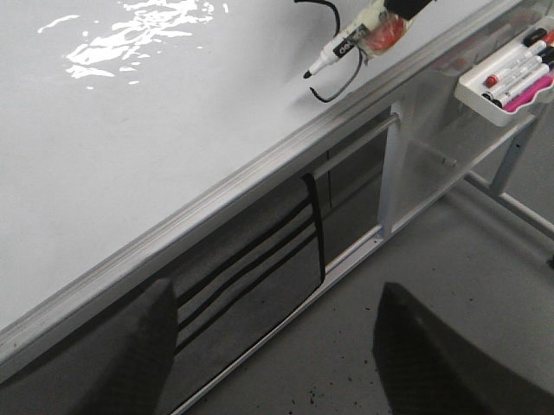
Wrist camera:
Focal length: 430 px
the point at (493, 111) depth estimate (cm) = 54.1
the point at (197, 70) depth from viewpoint (cm) = 31.3
distance the point at (197, 70) to the point at (5, 276) (cm) = 19.0
the point at (522, 150) z-depth (cm) = 100.4
the point at (22, 59) observed depth (cm) = 26.2
3D distance between the point at (22, 59) and the point at (326, 367) (cm) = 96.1
